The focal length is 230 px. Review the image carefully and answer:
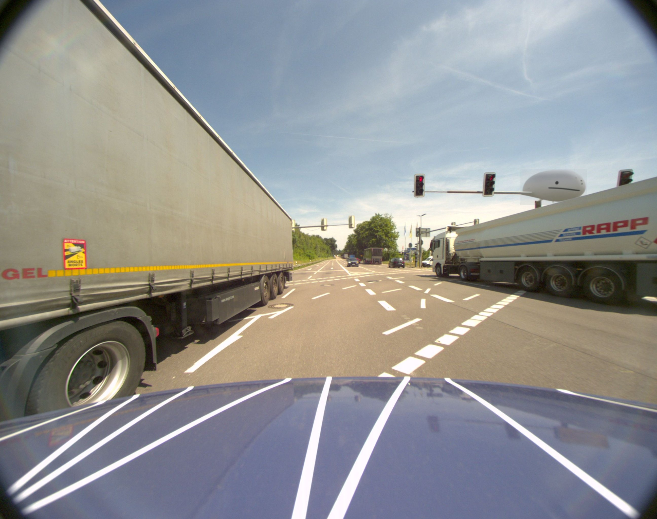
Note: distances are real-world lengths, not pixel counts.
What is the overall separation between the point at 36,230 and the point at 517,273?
1314 centimetres

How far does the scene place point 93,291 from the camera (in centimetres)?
214

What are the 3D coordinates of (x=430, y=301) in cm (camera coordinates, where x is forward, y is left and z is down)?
(898, -393, 155)

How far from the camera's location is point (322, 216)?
23334 millimetres

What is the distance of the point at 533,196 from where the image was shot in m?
13.2

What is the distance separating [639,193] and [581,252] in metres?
1.95

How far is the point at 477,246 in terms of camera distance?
43.7 ft

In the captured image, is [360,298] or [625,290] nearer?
[625,290]

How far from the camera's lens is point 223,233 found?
15.6ft

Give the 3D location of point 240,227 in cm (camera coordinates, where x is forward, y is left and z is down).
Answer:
(556, 215, -83)

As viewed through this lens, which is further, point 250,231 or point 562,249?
point 562,249

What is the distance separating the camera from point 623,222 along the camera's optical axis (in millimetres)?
6327

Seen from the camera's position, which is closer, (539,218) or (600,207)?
(600,207)

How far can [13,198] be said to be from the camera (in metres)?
1.57

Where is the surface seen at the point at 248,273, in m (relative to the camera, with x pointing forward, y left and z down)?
(6.11, 2.16, 0.31)

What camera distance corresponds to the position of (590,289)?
22.9 feet

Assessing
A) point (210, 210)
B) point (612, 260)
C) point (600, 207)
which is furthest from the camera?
point (600, 207)

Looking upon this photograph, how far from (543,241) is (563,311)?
2.88 metres

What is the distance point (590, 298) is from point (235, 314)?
10360mm

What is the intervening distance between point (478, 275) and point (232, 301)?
42.8 feet

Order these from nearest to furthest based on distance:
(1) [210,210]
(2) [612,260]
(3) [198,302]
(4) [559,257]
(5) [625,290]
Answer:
(1) [210,210]
(3) [198,302]
(5) [625,290]
(2) [612,260]
(4) [559,257]

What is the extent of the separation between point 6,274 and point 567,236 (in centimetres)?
1202

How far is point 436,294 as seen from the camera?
35.1 feet
